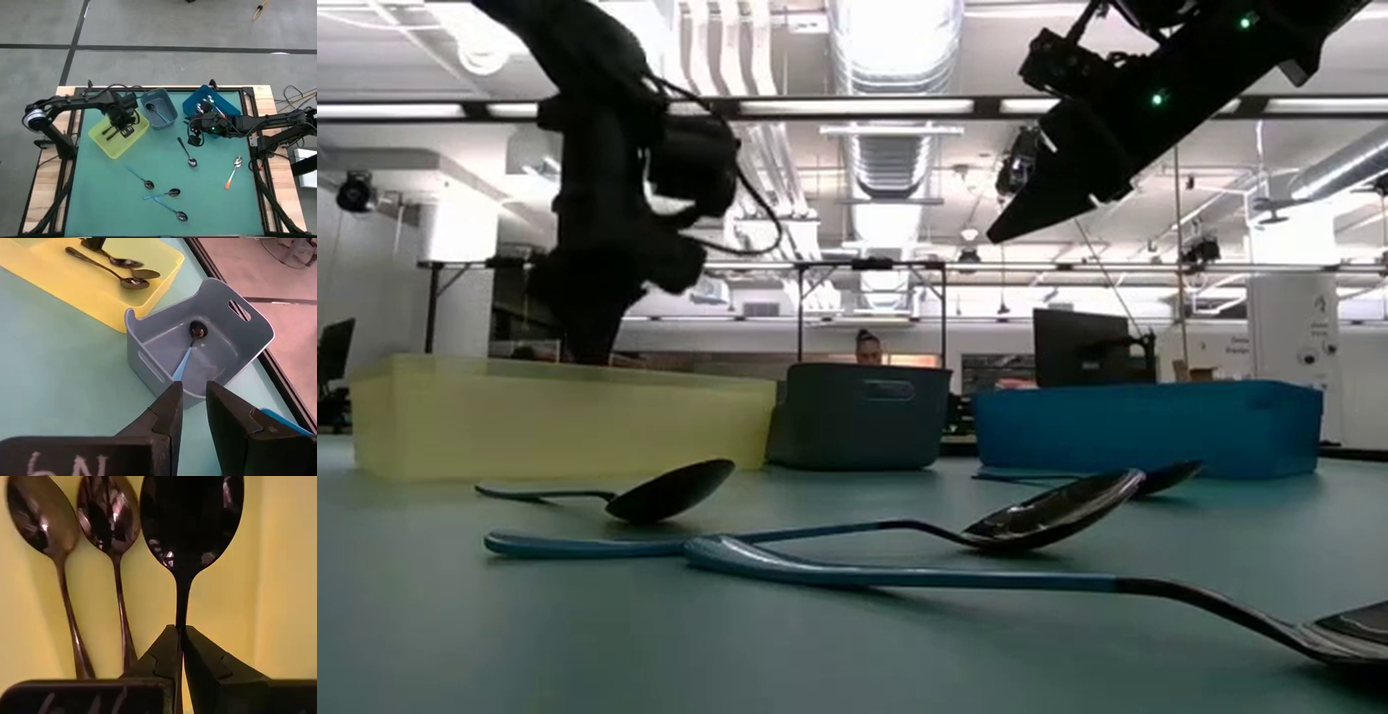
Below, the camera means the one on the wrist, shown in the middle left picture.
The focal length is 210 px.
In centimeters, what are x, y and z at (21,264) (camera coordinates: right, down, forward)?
(-19.4, -13.2, 32.3)

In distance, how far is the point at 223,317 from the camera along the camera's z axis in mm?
369

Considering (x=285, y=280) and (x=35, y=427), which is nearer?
(x=35, y=427)

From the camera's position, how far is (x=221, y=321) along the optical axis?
0.375 meters

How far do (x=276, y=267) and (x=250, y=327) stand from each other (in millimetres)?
2763

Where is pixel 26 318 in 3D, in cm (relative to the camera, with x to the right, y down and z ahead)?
(-18.0, -5.3, 31.0)

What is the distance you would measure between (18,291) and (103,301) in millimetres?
138

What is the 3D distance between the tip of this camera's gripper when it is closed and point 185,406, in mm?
167

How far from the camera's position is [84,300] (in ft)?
1.041

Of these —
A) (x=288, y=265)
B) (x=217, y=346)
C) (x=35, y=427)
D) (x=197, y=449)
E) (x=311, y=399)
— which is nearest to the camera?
(x=35, y=427)

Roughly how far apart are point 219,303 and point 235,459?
32.9 centimetres

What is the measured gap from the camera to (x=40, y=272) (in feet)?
1.034

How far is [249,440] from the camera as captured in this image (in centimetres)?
5.9

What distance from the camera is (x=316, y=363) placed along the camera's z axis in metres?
1.778

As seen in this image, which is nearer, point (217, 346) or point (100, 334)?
point (100, 334)

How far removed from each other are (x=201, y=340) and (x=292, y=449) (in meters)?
0.330

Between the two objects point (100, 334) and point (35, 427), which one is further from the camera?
point (100, 334)

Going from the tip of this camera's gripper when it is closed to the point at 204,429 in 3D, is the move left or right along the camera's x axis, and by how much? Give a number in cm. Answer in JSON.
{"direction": "right", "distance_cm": 4.0}

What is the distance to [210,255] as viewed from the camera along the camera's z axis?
2.234 meters

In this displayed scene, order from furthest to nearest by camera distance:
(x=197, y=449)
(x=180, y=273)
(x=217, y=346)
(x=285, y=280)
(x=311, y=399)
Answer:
(x=285, y=280) → (x=311, y=399) → (x=180, y=273) → (x=217, y=346) → (x=197, y=449)

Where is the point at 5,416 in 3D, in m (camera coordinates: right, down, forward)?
(-0.158, 0.062, 0.239)

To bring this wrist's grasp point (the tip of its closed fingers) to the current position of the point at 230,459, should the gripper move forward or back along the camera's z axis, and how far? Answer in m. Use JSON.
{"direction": "back", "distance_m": 0.034}

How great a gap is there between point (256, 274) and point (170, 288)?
2.254 m

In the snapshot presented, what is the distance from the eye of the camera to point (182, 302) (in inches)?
13.27

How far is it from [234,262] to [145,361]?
2.439m

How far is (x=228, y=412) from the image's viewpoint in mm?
75

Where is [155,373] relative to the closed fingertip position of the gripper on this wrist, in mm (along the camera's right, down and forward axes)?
(-24, 1, 144)
